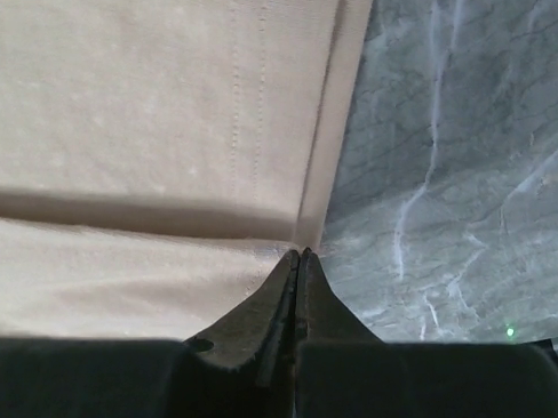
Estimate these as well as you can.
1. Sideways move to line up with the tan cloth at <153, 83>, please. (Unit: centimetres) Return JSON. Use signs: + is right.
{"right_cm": -3.8}
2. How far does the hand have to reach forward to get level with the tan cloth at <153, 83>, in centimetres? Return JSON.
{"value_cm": 1.9}
